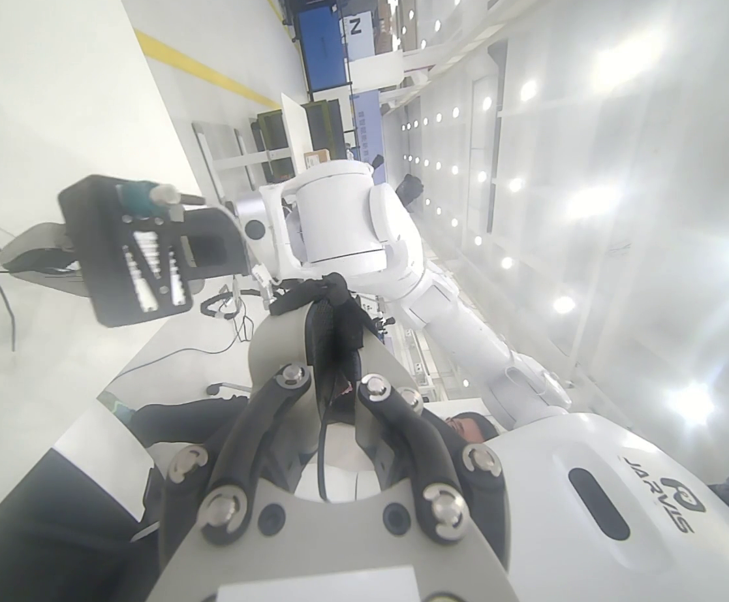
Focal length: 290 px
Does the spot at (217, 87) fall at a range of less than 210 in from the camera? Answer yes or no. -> Yes.
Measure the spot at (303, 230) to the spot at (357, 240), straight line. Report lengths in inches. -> Approx. 2.0 in.
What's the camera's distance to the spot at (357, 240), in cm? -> Approx. 26.3 cm.
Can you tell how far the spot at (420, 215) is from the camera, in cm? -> Approx. 686.0 cm.
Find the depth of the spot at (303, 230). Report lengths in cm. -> Approx. 26.9 cm.
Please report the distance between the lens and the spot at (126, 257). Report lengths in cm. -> Approx. 12.4 cm.
